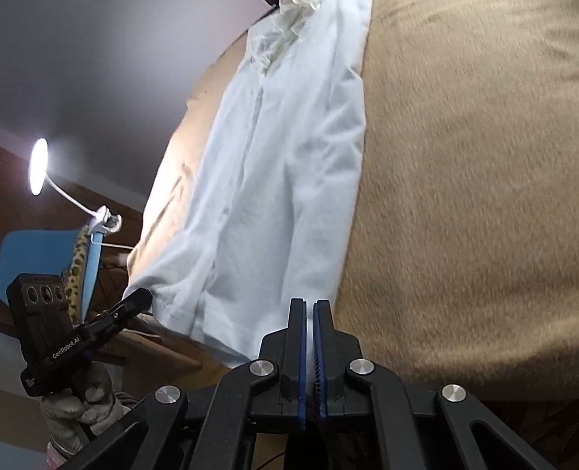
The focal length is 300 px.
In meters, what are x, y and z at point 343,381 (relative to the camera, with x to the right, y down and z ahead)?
(0.014, 0.038, 0.071)

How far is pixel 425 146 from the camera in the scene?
0.133 meters

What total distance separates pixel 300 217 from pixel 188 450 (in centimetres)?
13.8

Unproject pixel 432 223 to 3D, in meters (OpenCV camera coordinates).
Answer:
(0.061, -0.005, 0.118)

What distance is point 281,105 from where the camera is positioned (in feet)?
0.798

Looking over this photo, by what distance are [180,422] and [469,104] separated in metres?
0.169

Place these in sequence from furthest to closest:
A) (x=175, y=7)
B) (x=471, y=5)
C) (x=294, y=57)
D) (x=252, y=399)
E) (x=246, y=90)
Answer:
(x=175, y=7), (x=246, y=90), (x=294, y=57), (x=471, y=5), (x=252, y=399)

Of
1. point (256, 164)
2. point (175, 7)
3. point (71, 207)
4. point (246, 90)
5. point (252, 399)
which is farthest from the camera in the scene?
point (71, 207)

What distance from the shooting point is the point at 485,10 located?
11.9 cm

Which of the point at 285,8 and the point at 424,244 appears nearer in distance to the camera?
the point at 424,244

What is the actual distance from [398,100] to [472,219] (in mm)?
92

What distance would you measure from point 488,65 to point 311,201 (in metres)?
0.128

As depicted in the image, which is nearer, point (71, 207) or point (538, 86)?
point (538, 86)

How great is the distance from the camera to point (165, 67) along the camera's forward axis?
2.417 ft

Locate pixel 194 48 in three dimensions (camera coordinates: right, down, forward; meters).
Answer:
(-0.262, -0.500, 0.667)

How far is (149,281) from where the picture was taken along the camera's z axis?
10.24 inches

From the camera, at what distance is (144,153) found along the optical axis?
1.205 metres

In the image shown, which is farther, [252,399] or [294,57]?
[294,57]

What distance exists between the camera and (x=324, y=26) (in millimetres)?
252

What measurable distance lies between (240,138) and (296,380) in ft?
0.814

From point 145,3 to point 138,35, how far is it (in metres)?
0.118

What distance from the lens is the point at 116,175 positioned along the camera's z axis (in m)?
1.430

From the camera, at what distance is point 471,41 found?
0.124 m
